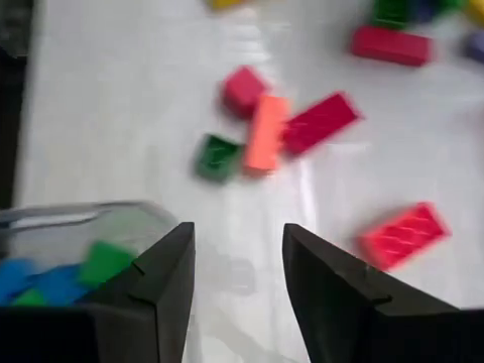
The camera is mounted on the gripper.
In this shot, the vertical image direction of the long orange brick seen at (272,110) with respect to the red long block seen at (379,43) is down.
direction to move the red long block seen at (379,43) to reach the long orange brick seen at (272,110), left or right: left
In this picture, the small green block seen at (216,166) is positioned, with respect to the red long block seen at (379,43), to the left.
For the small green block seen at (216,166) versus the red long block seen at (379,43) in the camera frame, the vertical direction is down.
